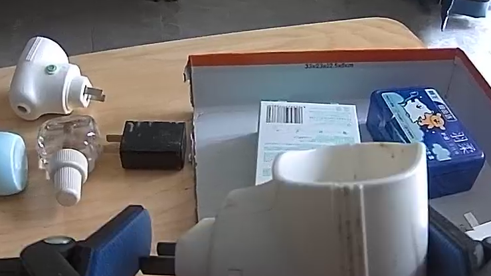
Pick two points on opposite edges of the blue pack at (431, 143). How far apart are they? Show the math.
Actual size ≈ 9.6 cm
Opposite edges: (380, 89), (472, 185)
Size in pixels = √((472 - 380)² + (185 - 89)²) = 133 px
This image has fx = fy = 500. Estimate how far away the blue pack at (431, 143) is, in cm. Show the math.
Distance = focal length · actual size / size in pixels = 500 · 9.6 / 133 = 36.1 cm
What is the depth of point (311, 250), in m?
0.10
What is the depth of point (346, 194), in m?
0.10
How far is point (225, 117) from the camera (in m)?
0.38
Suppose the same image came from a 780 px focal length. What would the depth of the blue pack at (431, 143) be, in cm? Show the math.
Distance = focal length · actual size / size in pixels = 780 · 9.6 / 133 = 56.3 cm
